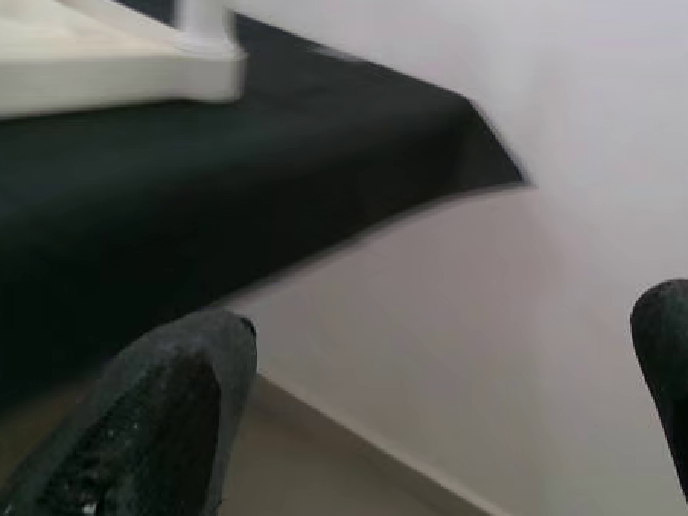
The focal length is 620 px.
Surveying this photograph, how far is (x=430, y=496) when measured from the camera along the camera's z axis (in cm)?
89.8

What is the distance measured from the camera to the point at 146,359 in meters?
0.076

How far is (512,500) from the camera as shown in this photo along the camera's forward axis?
87.3cm

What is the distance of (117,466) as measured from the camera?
0.209 ft

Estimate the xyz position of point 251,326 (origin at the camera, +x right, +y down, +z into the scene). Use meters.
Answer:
(-0.016, 0.012, 0.107)

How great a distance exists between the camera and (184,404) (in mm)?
75

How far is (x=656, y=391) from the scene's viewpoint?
3.48 inches

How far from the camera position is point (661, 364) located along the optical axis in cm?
8.6

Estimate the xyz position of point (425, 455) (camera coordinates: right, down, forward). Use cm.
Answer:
(12.3, 29.9, 92.4)

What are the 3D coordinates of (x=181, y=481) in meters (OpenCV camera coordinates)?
(-0.019, 0.027, 0.076)

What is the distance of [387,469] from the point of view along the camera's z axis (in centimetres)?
92.9

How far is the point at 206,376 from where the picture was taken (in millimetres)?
81
